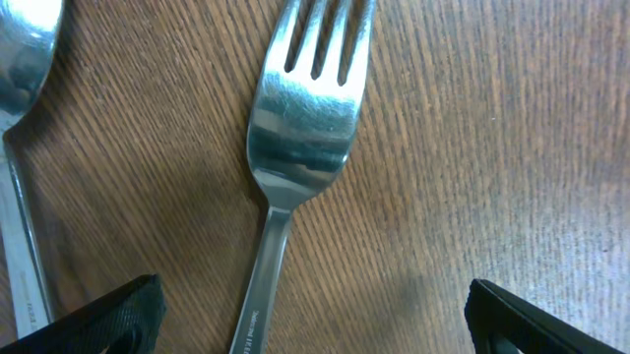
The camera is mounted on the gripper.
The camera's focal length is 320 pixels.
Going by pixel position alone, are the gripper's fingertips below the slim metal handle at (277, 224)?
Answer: Yes.
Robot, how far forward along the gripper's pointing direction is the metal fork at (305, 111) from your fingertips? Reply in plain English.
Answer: The fingertips would draw level with the metal fork at (305, 111) after a forward move of 1.4cm.
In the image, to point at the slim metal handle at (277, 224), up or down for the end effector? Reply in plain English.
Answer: In the wrist camera frame, the gripper points at the slim metal handle at (277, 224) by going up.
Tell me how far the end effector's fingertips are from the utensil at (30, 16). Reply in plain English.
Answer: The distance separating the utensil at (30, 16) from the fingertips is 10.4cm.
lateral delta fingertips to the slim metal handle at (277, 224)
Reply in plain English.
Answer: The side offset from the fingertips to the slim metal handle at (277, 224) works out to 1.1cm to the left.
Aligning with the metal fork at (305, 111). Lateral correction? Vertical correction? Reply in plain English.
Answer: The lateral and vertical move bringing the gripper in line with the metal fork at (305, 111) is 0.2cm to the left and 5.1cm up.
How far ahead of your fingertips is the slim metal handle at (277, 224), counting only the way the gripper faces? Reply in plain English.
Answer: The approach-axis offset between the TCP and the slim metal handle at (277, 224) is 1.5cm.
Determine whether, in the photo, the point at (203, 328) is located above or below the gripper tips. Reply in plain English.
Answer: The point at (203, 328) appears below the gripper tips in the photo.
